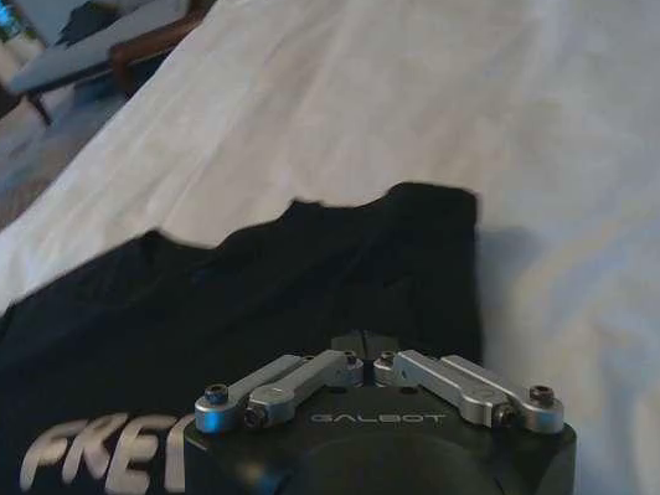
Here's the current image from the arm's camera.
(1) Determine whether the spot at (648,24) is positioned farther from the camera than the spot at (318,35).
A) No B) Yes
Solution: A
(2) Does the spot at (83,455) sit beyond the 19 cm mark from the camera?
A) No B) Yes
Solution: B
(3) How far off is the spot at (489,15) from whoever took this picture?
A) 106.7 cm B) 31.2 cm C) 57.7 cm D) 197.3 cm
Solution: C
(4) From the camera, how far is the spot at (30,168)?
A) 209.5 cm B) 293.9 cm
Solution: B
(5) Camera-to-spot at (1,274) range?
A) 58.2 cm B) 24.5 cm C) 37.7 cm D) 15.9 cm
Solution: A
